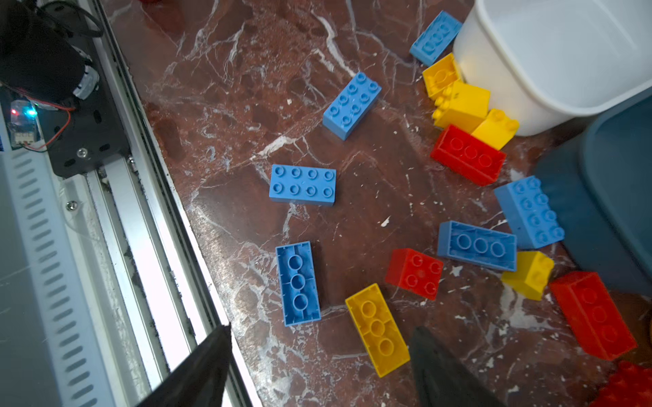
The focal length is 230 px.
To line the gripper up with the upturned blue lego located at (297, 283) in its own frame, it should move 0.8 inches to the left and 2.6 inches down.
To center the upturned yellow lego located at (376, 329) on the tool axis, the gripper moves 2.0 inches to the right and 3.7 inches down.
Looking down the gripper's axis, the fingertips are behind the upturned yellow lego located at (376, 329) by 2.9 inches.
